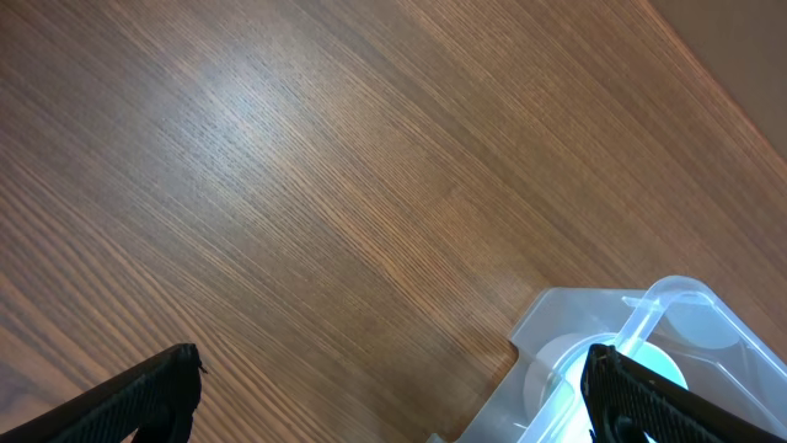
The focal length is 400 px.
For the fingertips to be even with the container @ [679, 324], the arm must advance 5.7 inches.
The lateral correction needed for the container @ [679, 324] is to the right.
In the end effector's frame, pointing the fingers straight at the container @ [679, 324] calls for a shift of 7.8 inches to the right and 4.4 inches down.
